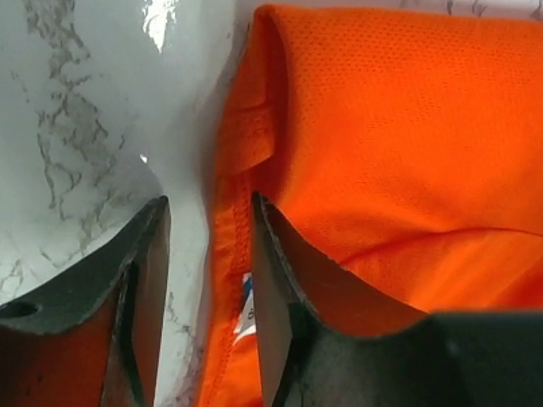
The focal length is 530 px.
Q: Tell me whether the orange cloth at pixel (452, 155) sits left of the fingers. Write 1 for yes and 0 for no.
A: 0
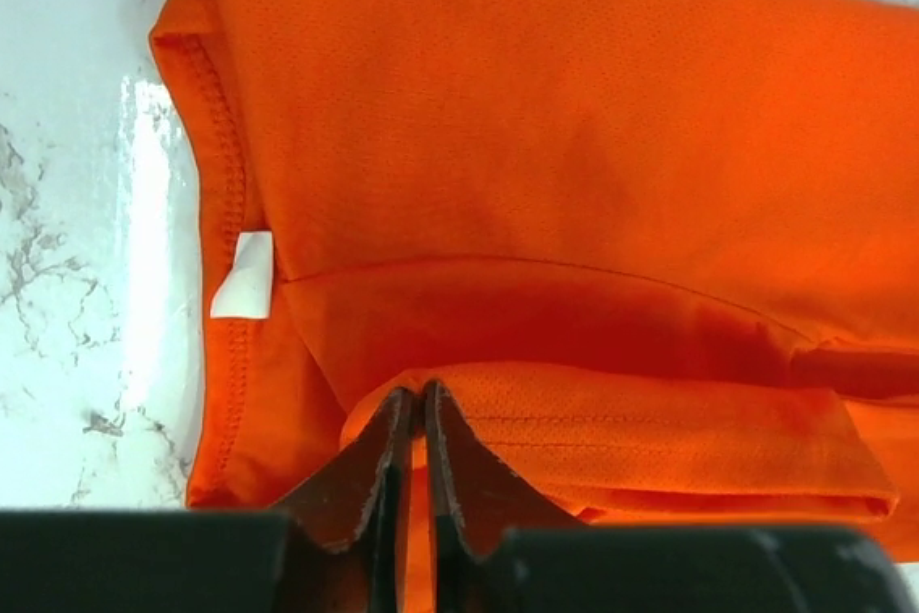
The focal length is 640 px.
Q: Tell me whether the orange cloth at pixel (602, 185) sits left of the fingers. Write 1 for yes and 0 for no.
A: 0
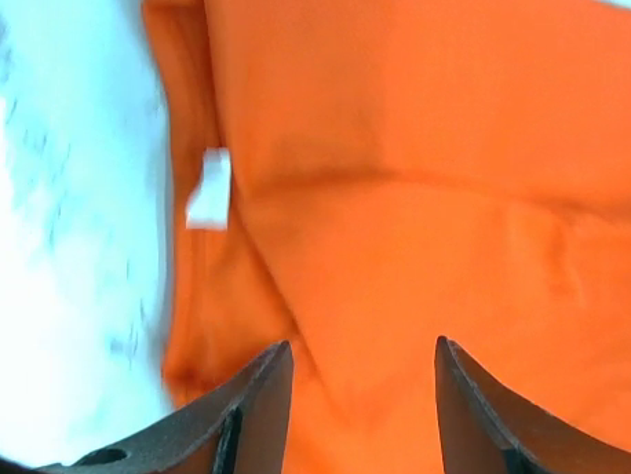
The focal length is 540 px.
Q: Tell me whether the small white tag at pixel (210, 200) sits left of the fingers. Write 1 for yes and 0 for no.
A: 1
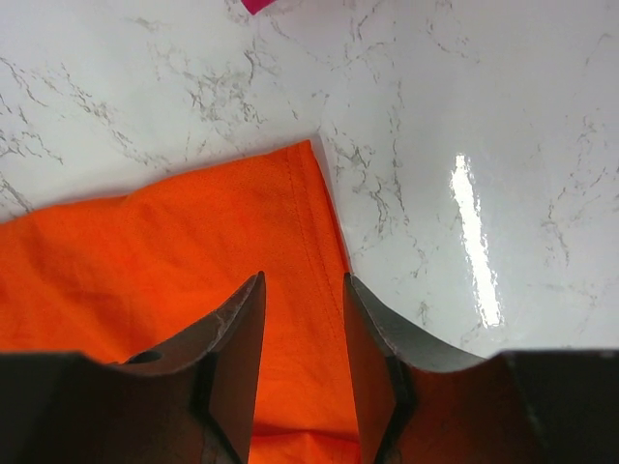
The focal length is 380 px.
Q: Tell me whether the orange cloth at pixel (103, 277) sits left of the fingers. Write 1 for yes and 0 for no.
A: 1
